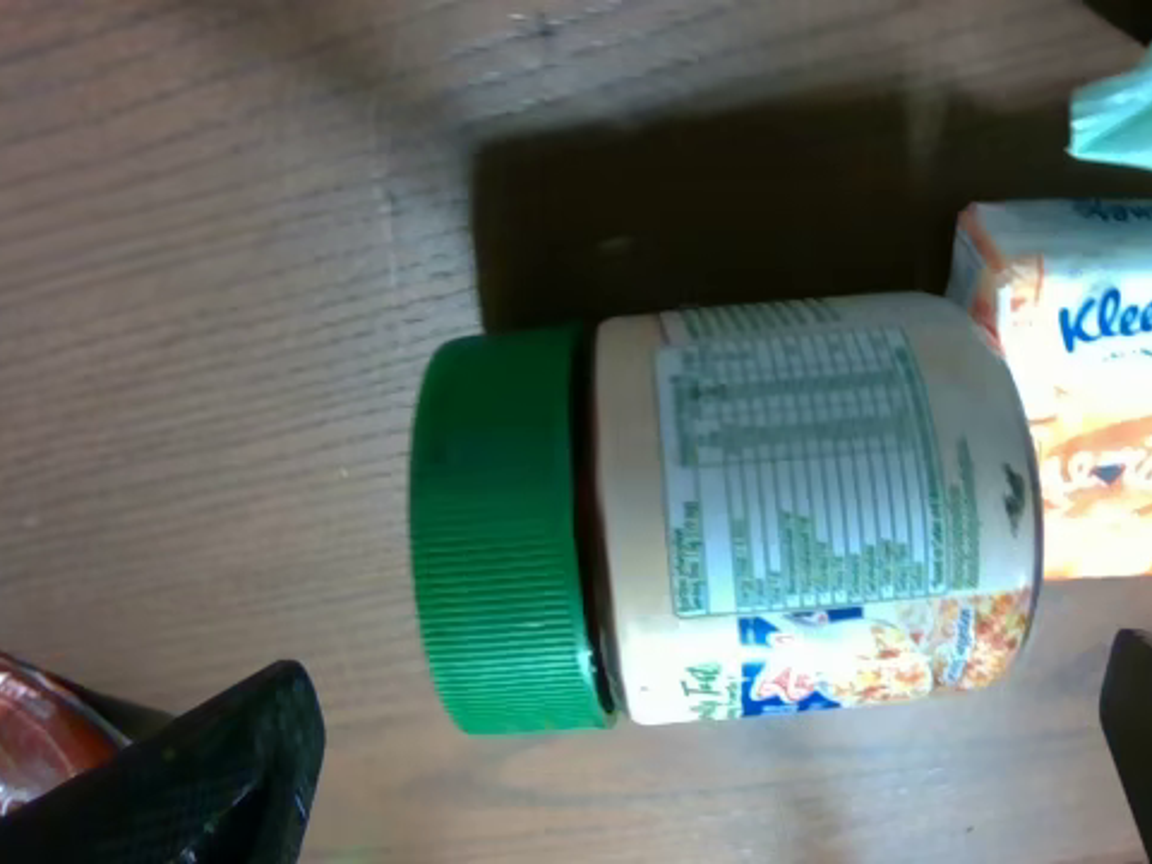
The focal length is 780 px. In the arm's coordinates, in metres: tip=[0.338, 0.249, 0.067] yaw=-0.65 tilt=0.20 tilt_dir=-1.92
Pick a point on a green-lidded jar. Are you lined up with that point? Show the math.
Green-lidded jar: at (728, 493)
Going straight down, the gripper lands at: (686, 651)
Error right in the image ≈ 0.005 m
Error up in the image ≈ 0.019 m
Image right, in the arm's axes = (cos(yaw), sin(yaw)) = (cos(-0.65), sin(-0.65)) = (0.796, -0.605)
Image up, in the arm's axes = (-sin(yaw), cos(yaw)) = (0.605, 0.796)
Move = error right × image right + error up × image up = 0.005 × (0.796, -0.605) + 0.019 × (0.605, 0.796) = (0.015, 0.012) m
New position = tip + move = (0.338, 0.249) + (0.015, 0.012) = (0.353, 0.261) m
Distance to move = √(0.015² + 0.012²) = 0.019 m
Lined up (within 0.02 m)? 0.019 < 0.02, so yes
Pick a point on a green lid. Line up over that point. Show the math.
Green lid: at (493, 469)
Going straight down, the gripper lands at: (686, 651)
Error right in the image ≈ -0.025 m
Error up in the image ≈ 0.018 m
Image right, in the arm's axes = (cos(yaw), sin(yaw)) = (cos(-0.65), sin(-0.65)) = (0.796, -0.605)
Image up, in the arm's axes = (-sin(yaw), cos(yaw)) = (0.605, 0.796)
Move = error right × image right + error up × image up = -0.025 × (0.796, -0.605) + 0.018 × (0.605, 0.796) = (-0.009, 0.029) m
New position = tip + move = (0.338, 0.249) + (-0.009, 0.029) = (0.329, 0.278) m
Distance to move = √((-0.009)² + 0.029²) = 0.030 m
Lined up to begin with (within 0.02 m)? 0.030 ≥ 0.02, so no
